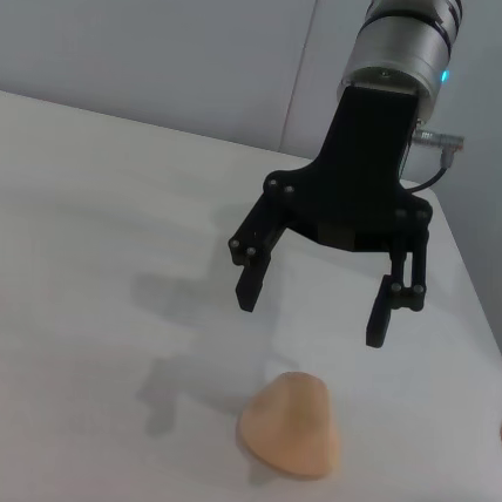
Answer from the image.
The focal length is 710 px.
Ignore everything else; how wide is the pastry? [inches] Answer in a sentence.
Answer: It's about 2.3 in across.
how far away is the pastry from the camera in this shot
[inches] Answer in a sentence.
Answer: It's about 16.4 in away.
